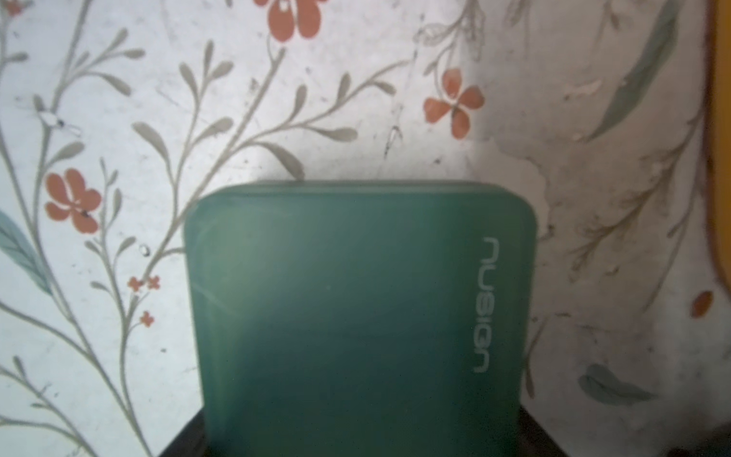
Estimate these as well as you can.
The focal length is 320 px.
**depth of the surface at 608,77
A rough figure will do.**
Roughly 0.08 m from the viewpoint.

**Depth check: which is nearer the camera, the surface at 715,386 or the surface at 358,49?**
The surface at 358,49, I think.

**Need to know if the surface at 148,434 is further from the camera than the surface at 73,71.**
yes

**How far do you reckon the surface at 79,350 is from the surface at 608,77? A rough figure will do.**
0.16 m

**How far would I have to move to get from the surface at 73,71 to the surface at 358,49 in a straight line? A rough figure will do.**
I'd say 0.07 m.

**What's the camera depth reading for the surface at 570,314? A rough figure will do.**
About 0.10 m.

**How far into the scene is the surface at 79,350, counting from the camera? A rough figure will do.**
It's about 0.10 m away.

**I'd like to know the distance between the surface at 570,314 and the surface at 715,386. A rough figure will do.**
Estimated: 0.05 m.

